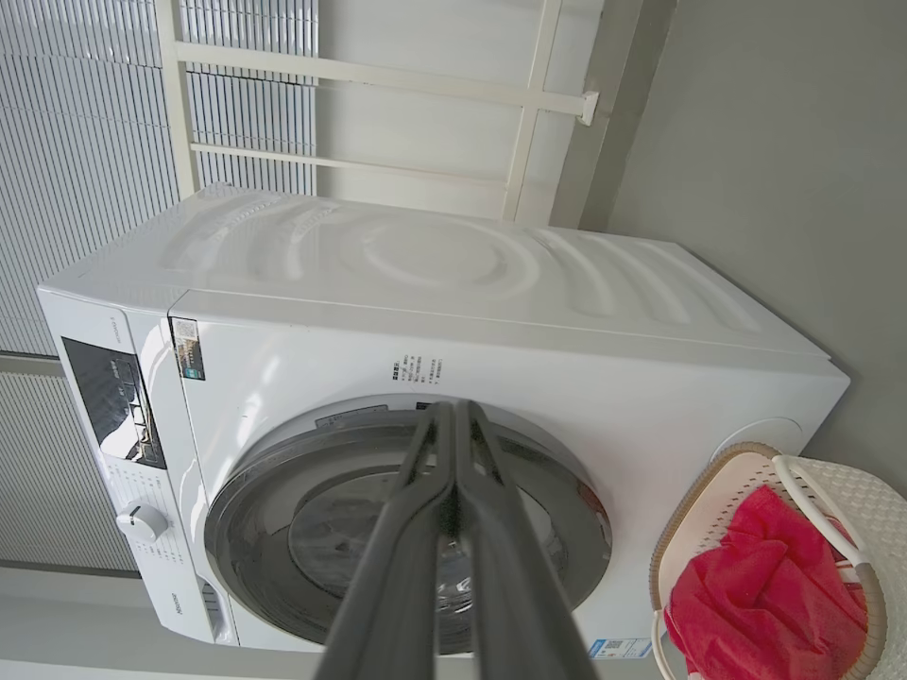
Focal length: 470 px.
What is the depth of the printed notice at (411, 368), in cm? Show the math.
Actual size: about 4.9 cm
Edge pixels: (392, 366), (442, 372)
Apparent size = sqrt((442 - 392)^2 + (372 - 366)^2) = 50 px
Depth = focal length * actual size / apparent size = 470 * 4.9 / 50 = 46.1 cm
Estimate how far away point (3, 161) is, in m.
1.204
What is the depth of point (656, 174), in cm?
98.0
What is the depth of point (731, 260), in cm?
72.1
